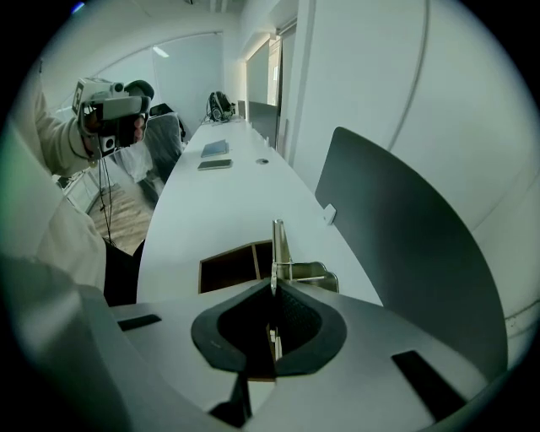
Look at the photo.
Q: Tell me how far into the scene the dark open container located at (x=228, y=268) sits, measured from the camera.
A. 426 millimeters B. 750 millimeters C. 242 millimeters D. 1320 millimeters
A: C. 242 millimeters
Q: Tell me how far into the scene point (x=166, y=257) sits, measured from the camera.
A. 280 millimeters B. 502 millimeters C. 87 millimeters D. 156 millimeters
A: A. 280 millimeters
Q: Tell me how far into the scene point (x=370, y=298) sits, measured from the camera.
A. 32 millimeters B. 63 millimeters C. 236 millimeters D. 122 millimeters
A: C. 236 millimeters
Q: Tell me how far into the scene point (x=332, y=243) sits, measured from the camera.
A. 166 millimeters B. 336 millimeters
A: B. 336 millimeters
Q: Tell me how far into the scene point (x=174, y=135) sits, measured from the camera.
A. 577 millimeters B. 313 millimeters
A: A. 577 millimeters
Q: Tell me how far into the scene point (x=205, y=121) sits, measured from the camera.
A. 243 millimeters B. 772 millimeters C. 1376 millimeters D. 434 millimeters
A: C. 1376 millimeters
